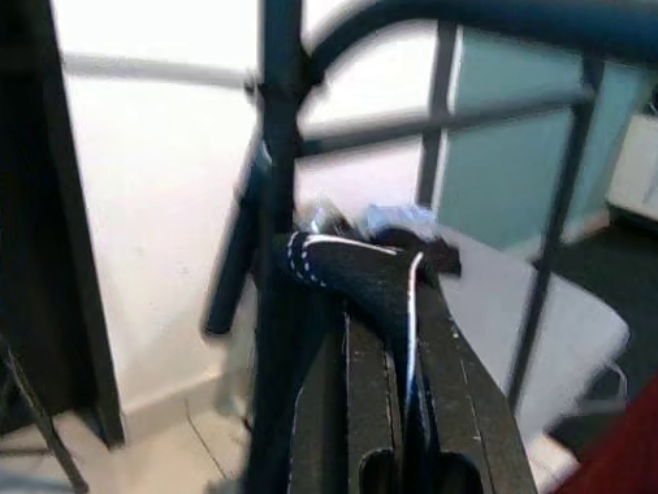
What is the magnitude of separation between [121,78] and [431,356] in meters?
0.794

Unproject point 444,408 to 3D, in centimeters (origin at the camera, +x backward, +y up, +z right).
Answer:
(-7.0, -2.1, 1.5)

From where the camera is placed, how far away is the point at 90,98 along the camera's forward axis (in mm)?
743

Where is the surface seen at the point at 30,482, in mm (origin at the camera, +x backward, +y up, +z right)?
(-961, -426, -540)

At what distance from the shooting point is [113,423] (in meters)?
1.000

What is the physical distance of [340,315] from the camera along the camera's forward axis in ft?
0.279

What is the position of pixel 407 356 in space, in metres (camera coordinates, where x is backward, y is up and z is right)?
(-0.077, -0.016, 0.011)

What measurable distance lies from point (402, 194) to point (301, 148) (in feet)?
3.241

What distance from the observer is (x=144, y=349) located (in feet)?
3.212

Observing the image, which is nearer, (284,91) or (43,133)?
(284,91)

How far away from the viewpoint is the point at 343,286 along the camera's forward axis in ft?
0.300

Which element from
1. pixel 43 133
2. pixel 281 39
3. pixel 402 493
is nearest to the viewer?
pixel 402 493

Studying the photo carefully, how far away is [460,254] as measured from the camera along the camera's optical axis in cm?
108.9

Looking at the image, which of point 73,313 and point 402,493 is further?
point 73,313

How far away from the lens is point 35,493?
94.6 centimetres

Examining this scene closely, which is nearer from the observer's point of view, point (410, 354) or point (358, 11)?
point (410, 354)

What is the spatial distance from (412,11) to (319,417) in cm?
15.9

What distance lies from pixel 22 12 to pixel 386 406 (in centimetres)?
77.6

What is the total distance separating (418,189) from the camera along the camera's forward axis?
120.6 cm

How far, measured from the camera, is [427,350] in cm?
7.7

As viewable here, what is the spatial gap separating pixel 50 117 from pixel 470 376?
0.786 m

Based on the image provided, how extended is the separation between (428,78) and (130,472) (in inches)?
38.52

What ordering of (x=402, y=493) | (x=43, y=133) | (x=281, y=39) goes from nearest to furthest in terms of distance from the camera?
1. (x=402, y=493)
2. (x=281, y=39)
3. (x=43, y=133)
